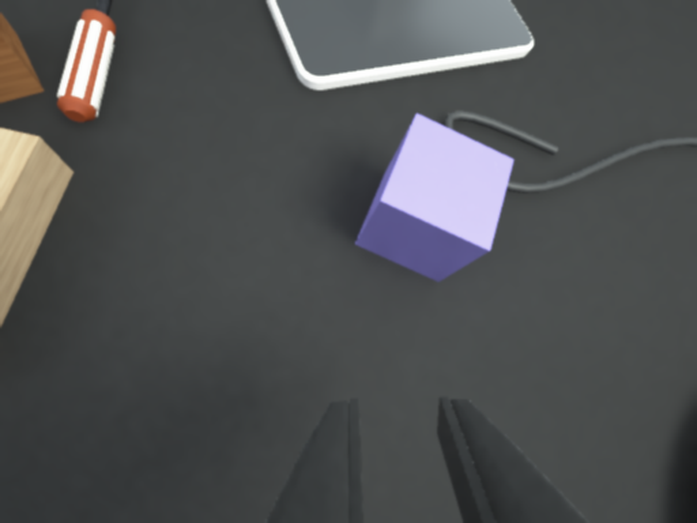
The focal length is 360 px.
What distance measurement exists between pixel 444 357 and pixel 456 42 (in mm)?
181

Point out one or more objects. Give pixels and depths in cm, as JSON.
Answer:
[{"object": "screwdriver", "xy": [87, 64], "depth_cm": 15.5}, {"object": "phone", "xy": [395, 37], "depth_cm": 20.4}, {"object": "cube", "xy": [437, 202], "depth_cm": 13.2}]

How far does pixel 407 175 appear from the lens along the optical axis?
0.133 meters

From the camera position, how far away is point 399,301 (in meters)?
0.164

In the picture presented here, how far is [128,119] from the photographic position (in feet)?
0.544

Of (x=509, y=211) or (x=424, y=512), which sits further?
(x=509, y=211)

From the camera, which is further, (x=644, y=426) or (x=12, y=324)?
(x=644, y=426)

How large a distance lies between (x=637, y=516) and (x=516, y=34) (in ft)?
0.858

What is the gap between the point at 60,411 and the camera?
12.6 centimetres

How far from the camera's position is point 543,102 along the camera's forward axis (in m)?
0.223

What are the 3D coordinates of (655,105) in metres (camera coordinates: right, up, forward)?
(0.207, 0.105, 0.243)

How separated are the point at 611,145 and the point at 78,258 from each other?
29.1 cm

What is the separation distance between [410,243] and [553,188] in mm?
106

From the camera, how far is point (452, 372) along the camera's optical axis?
0.158 meters

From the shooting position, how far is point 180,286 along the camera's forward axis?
14.7cm

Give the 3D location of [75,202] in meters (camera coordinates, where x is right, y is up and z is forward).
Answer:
(-0.114, 0.025, 0.150)

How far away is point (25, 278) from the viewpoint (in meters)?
0.137

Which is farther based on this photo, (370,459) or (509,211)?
(509,211)
